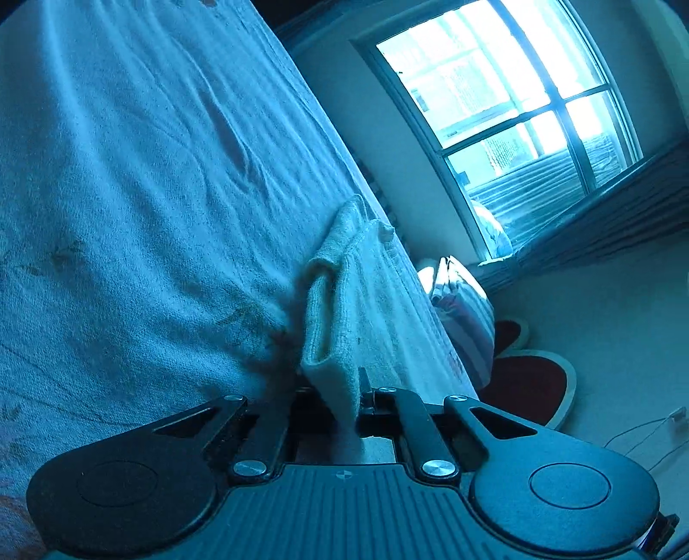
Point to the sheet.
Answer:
(129, 193)

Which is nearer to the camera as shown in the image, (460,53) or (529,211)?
(460,53)

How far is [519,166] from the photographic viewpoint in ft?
5.468

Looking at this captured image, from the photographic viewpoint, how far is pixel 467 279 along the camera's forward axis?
5.073 feet

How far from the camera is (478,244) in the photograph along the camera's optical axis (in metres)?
1.876

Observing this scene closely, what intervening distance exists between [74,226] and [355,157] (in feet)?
6.080

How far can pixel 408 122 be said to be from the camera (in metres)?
1.627

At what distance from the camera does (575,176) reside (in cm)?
157.1

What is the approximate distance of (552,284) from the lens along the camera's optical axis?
1753 millimetres

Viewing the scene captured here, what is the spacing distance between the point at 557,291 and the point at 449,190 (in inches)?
37.44

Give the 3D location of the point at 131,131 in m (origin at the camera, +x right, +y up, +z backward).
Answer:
(-0.092, 0.071, -0.103)

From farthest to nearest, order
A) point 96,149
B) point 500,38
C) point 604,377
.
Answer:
point 500,38
point 604,377
point 96,149

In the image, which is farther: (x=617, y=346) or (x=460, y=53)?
(x=460, y=53)

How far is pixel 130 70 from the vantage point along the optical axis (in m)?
0.105

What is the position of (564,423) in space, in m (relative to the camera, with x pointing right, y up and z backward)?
(0.987, -0.568, -1.119)

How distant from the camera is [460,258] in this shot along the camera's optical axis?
1.913m

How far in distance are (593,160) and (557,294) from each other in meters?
0.931
